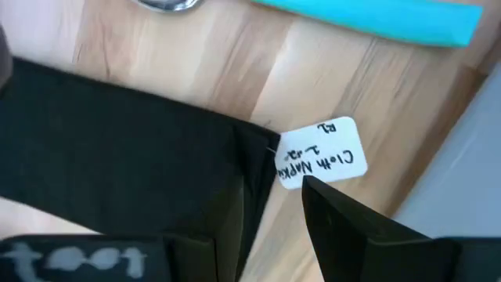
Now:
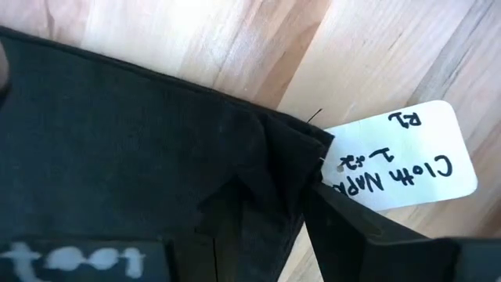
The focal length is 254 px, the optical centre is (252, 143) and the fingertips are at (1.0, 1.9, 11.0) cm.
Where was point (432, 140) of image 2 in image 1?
[342, 141]
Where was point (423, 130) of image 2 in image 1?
[337, 134]
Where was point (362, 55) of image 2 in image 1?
[298, 88]
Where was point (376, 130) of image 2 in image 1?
[309, 134]
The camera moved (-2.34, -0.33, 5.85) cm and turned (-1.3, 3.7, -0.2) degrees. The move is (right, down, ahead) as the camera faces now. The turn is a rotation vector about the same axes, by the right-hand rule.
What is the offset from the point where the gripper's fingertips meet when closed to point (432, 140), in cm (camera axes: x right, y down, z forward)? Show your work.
Match in image 1: (342, 141)
Lens distortion: small
Without the rotation = (342, 141) rotated by (1.3, -3.7, 0.2) degrees = (324, 136)
Shift in x = 324 - 432 = -108 px
Pixels from centre = 324 - 252 = 72 px
Depth = (focal length × move right - pixels from centre × move ahead) / shift = (254 × (-2.34) - 72 × 5.85) / (-108) = (-594.36 - 421.2) / (-108) = -1015.56 / (-108) = 9.4 cm
Right of the camera = (x - centre x) × depth / focal length = (432 - 252) × 9.4 / 254 = 6.7 cm
Down from the camera = (y - centre y) × depth / focal length = (140 - 143) × 9.4 / 254 = -0.1 cm
Offset = (right, down, depth) - fingertips = (6.7, -0.1, 9.4) - (1.0, 1.9, 11.0) = (5.7, -2.0, -1.6) cm
Would the fingertips close on that exact spot? no
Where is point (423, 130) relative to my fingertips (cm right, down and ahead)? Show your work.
Match in image 1: (337, 134)
Lens distortion: small
Without the rotation = (337, 134) rotated by (1.3, -3.7, 0.2) degrees = (319, 129)
Shift in x = 319 - 423 = -104 px
Pixels from centre = 319 - 252 = 67 px
Depth = (focal length × move right - pixels from centre × move ahead) / shift = (254 × (-2.34) - 67 × 5.85) / (-104) = (-594.36 - 391.95) / (-104) = -986.31 / (-104) = 9.5 cm
Right of the camera = (x - centre x) × depth / focal length = (423 - 252) × 9.5 / 254 = 6.4 cm
Down from the camera = (y - centre y) × depth / focal length = (130 - 143) × 9.5 / 254 = -0.5 cm
Offset = (right, down, depth) - fingertips = (6.4, -0.5, 9.5) - (1.0, 1.9, 11.0) = (5.4, -2.4, -1.5) cm
Would the fingertips close on that exact spot? no
